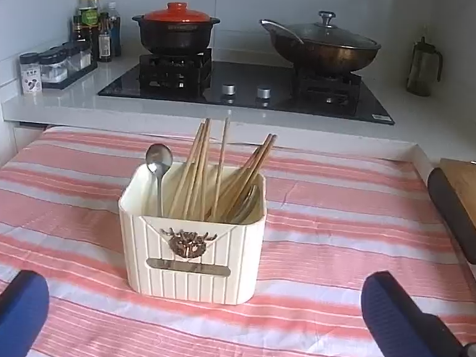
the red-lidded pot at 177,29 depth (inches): 38.9
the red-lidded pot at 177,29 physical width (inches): 8.5
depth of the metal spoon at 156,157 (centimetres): 48.7
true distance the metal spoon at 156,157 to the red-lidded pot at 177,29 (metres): 0.613
